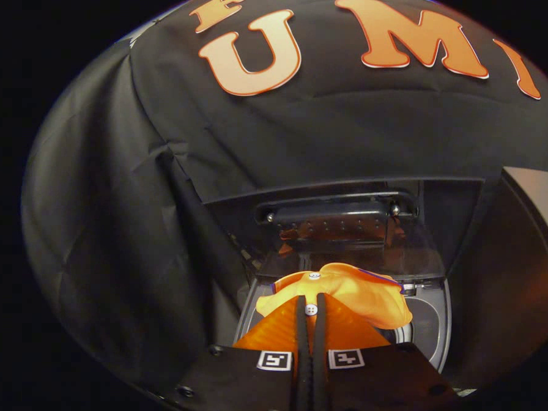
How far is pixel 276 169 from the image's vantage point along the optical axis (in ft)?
2.326

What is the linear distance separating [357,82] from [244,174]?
1.832ft

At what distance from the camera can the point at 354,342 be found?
69 mm

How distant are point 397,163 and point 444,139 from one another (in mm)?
184

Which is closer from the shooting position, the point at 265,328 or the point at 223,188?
the point at 265,328

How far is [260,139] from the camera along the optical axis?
0.639 m

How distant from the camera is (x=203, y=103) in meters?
0.595

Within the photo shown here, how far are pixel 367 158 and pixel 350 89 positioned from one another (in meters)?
0.249

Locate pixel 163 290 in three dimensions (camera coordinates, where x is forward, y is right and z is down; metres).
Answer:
(0.576, -0.431, 0.345)

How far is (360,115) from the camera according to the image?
17.78 inches

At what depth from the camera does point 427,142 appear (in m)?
0.409

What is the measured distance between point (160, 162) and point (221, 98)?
32.9cm

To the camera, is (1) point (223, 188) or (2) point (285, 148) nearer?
(2) point (285, 148)

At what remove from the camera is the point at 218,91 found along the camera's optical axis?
1.787 ft

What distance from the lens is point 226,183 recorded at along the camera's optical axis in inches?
31.75

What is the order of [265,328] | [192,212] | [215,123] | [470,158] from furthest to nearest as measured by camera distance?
[192,212] > [215,123] > [470,158] > [265,328]

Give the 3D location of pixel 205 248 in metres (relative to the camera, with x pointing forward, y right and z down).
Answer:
(0.807, -0.305, 0.209)

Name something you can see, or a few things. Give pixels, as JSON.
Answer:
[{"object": "dark curved panel", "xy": [514, 277]}, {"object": "orange garment", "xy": [342, 296]}, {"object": "grey top-loading washing machine", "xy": [434, 333]}]
